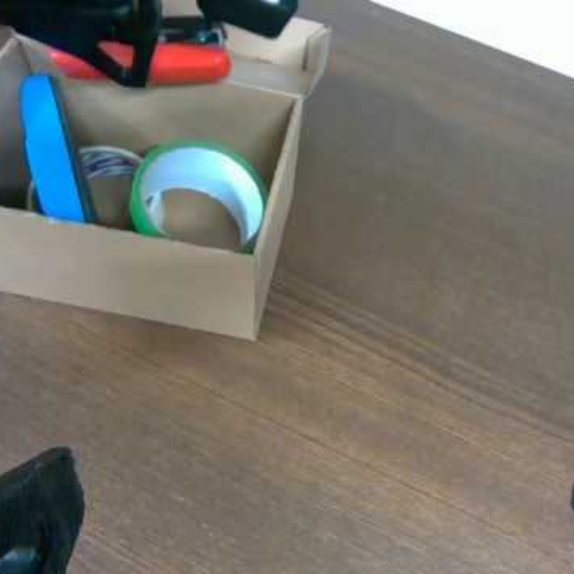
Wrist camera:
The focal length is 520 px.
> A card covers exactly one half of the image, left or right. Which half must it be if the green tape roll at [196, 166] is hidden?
Left
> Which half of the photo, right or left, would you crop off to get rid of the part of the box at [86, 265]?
Left
